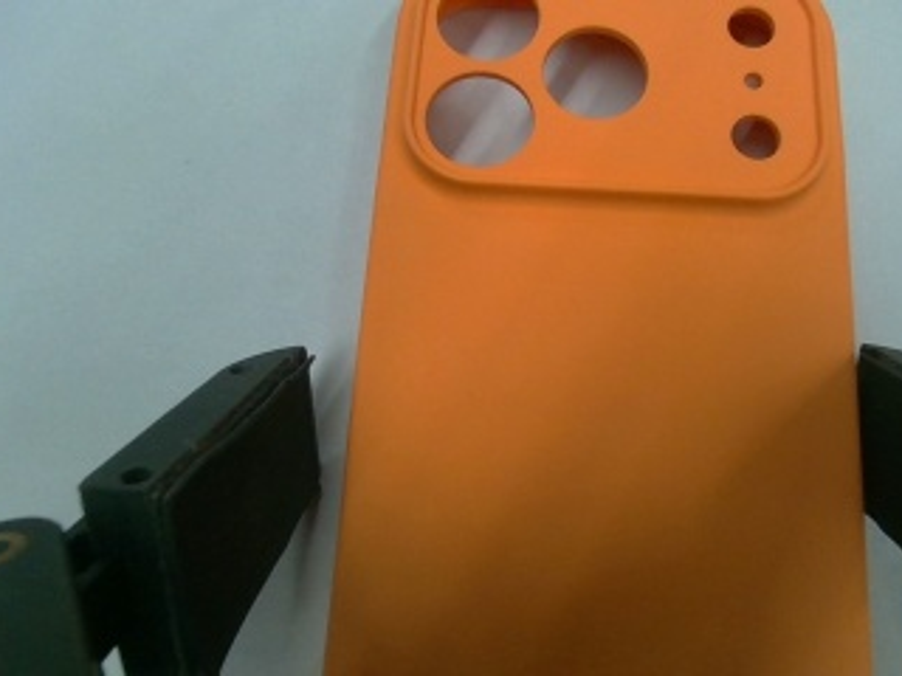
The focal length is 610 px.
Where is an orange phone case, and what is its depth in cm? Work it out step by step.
Position in the image: (604, 514)
Edges: (362, 338), (852, 338)
Apparent size = 852 − 362 = 490 px
Real size ≈ 6.9 cm
Distance = focal length × real size / apparent size = 610 × 6.9 / 490 = 8.6 cm
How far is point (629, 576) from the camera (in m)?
0.079
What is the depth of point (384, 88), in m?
0.113
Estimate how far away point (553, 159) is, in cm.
9.6
